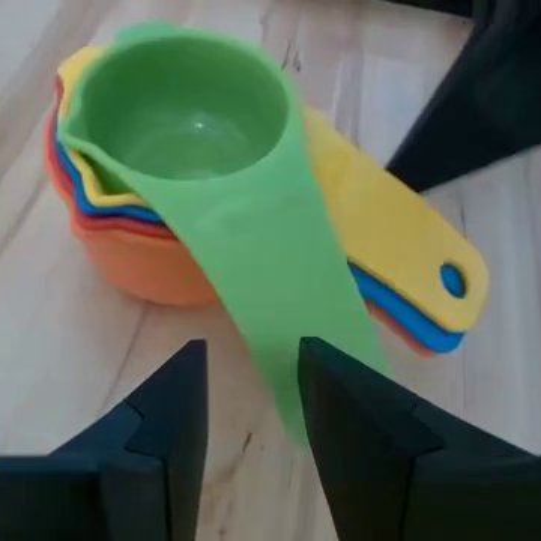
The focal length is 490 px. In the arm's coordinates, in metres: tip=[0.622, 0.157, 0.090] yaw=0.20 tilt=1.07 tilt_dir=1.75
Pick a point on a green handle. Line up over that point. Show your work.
Green handle: pixel (271, 302)
Going straight down, the gripper lands at: (234, 461)
Error right in the picture ≈ 0.005 m
Error up in the picture ≈ 0.013 m
Picture right, in the arm's axes = (cos(yaw), sin(yaw)) = (cos(0.20), sin(0.20)) = (0.980, 0.199)
Picture up, in the arm's axes = (-sin(yaw), cos(yaw)) = (-0.199, 0.980)
Move = error right · picture right + error up · picture up = 0.005 · (0.980, 0.199) + 0.013 · (-0.199, 0.980) = (0.002, 0.014) m
Target = tip + move = (0.622, 0.157) + (0.002, 0.014) = (0.624, 0.171) m
Distance to move = √(0.002² + 0.014²) = 0.014 m
Lined up already (within 0.02 m)? 0.014 < 0.02, so yes
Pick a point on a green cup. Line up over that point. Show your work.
Green cup: pixel (190, 126)
Going straight down, the gripper lands at: (234, 461)
Error right in the picture ≈ -0.015 m
Error up in the picture ≈ 0.082 m
Picture right, in the arm's axes = (cos(yaw), sin(yaw)) = (cos(0.20), sin(0.20)) = (0.980, 0.199)
Picture up, in the arm's axes = (-sin(yaw), cos(yaw)) = (-0.199, 0.980)
Move = error right · picture right + error up · picture up = -0.015 · (0.980, 0.199) + 0.082 · (-0.199, 0.980) = (-0.031, 0.077) m
Target = tip + move = (0.622, 0.157) + (-0.031, 0.077) = (0.591, 0.234) m
Distance to move = √((-0.031)² + 0.077²) = 0.083 m
Lined up already (within 0.02 m)? 0.083 ≥ 0.02, so no
